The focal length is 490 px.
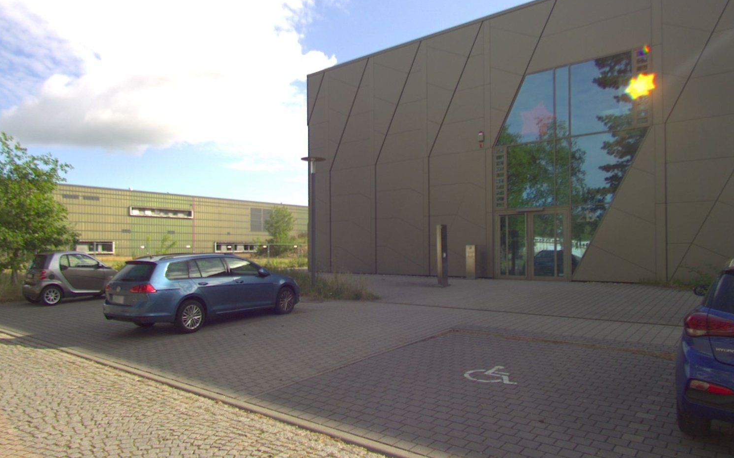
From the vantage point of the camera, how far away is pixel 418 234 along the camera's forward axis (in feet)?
69.1

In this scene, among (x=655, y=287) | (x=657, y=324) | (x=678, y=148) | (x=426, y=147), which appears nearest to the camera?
(x=657, y=324)

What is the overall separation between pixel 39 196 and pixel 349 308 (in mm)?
11950

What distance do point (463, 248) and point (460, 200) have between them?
1840 millimetres

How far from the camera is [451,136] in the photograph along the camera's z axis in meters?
20.3

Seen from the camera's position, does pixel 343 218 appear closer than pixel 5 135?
No

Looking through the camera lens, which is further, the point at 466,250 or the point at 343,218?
the point at 343,218

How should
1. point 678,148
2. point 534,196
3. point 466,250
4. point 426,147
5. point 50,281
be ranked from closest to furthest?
point 50,281 → point 678,148 → point 466,250 → point 426,147 → point 534,196

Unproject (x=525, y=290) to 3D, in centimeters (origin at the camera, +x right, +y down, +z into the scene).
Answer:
(467, 178, 1492)

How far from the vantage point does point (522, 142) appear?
734 inches

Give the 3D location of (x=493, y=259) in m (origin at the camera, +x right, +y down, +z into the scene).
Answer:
(4.78, 1.13, 19.10)

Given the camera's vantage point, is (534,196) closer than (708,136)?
No

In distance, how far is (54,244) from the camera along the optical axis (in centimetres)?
1748

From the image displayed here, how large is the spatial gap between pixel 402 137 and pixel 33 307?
15085mm

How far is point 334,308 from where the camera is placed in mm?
11812

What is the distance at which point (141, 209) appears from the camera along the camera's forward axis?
7274 centimetres

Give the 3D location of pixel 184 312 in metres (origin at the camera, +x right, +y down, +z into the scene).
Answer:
(-3.39, 1.50, 8.88)

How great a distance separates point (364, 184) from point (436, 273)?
532cm

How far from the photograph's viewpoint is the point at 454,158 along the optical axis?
20.2 m

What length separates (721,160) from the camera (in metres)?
15.1

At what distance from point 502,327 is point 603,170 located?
36187 mm

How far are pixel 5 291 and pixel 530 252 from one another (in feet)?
58.1

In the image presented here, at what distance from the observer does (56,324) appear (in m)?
10.3
